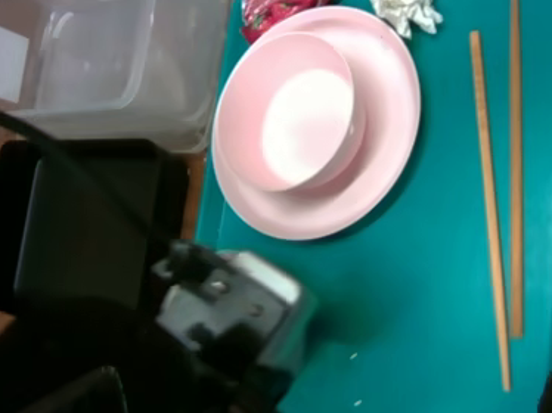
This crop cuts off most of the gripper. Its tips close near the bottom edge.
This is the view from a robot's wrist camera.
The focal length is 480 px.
[request] How far do the fingertips need to slide left or right to match up with the pale pink plate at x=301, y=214 in centimetres?
[reply] 2.3 cm to the left
[request] How far in the gripper's pointing direction does the pale pink plate lie beyond the fingertips in centimetres?
[reply] 27.0 cm
